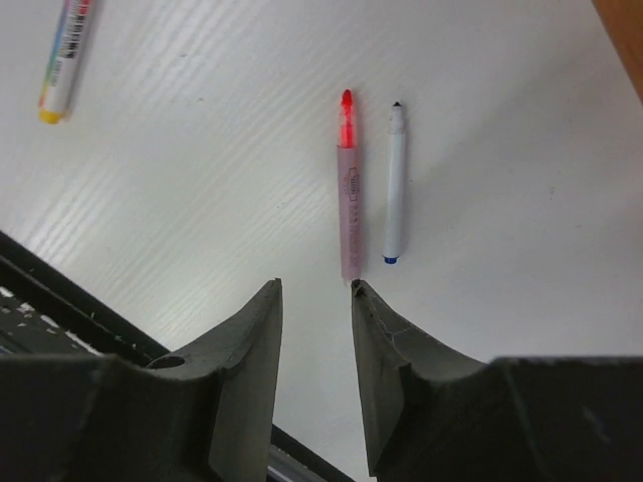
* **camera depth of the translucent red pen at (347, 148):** 187 mm
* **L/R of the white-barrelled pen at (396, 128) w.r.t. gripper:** right
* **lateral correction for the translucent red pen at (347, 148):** right
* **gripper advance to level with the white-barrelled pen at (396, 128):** 74 mm
